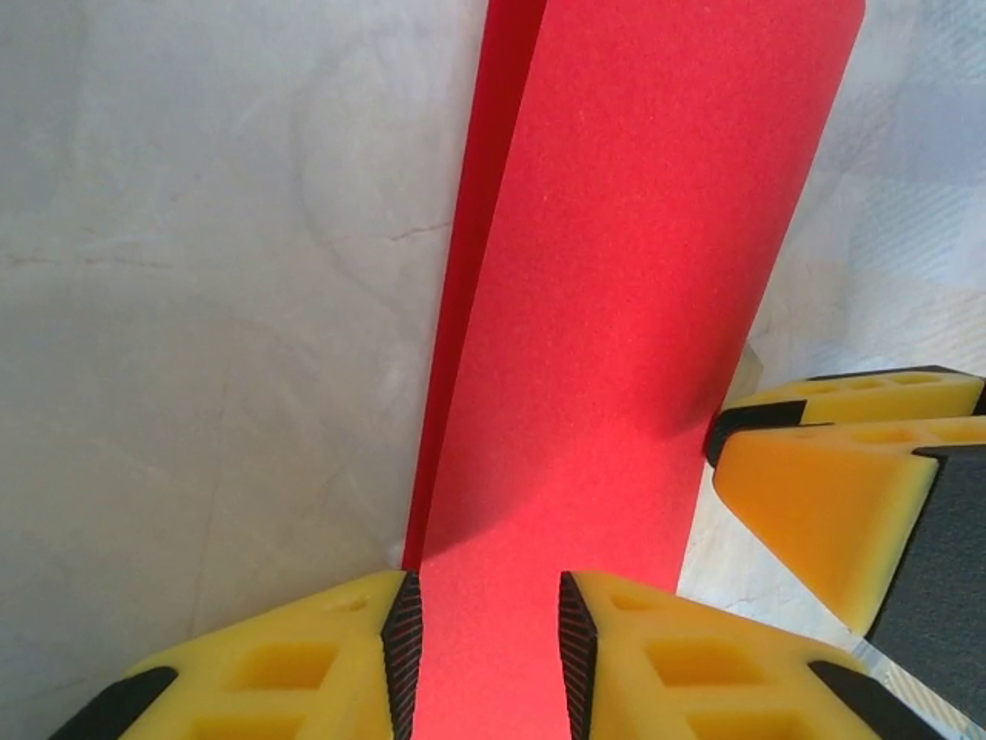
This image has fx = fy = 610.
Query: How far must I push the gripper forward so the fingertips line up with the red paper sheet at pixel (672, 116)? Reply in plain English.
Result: The forward offset of the red paper sheet at pixel (672, 116) from the gripper's fingertips along the gripper's axis is 43 mm.
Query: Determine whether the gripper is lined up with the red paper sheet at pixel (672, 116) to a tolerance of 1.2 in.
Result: No
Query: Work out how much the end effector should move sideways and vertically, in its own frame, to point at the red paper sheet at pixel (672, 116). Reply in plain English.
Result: The sideways and vertical offset from the gripper's axis to the red paper sheet at pixel (672, 116) is 31 mm to the right and 66 mm up.
